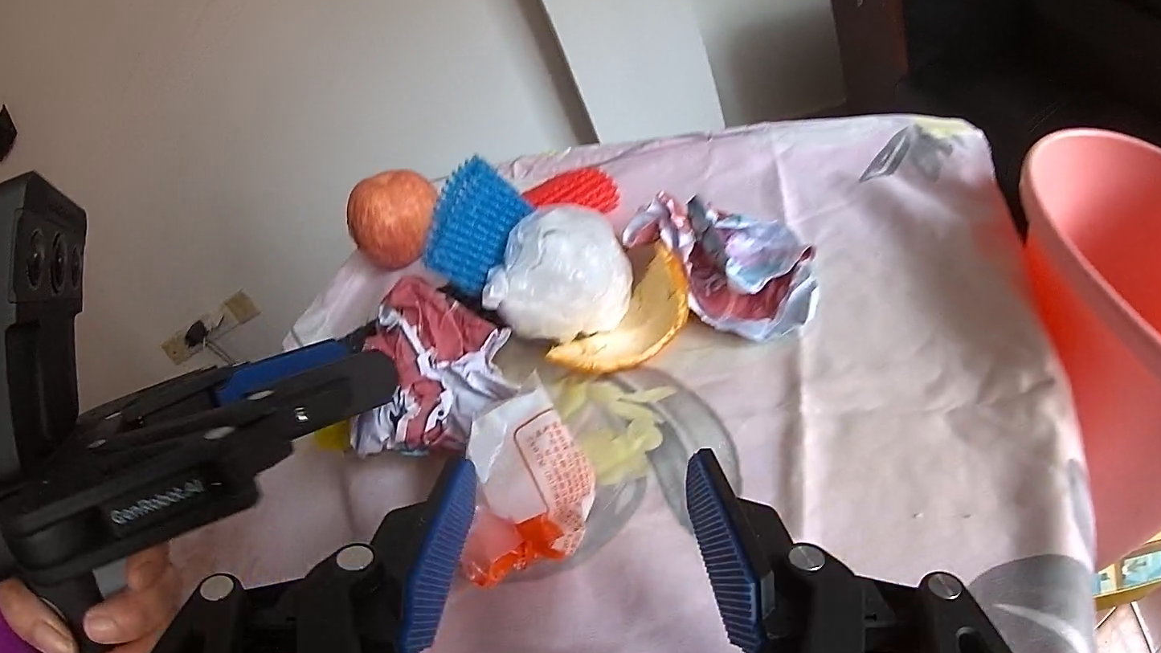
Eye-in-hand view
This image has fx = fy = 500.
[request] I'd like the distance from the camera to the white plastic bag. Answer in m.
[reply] 0.205
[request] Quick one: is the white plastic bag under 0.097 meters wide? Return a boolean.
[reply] True
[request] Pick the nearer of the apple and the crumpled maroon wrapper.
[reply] crumpled maroon wrapper
